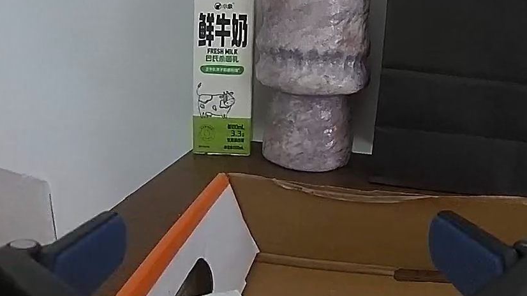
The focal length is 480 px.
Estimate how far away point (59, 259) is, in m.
0.102
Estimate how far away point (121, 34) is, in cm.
71.1
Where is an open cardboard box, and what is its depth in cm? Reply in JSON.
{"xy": [409, 214], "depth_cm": 33.0}
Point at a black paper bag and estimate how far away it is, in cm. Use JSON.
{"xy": [492, 53], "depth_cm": 47.2}
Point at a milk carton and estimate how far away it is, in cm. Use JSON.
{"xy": [222, 60], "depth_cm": 56.8}
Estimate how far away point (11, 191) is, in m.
0.854
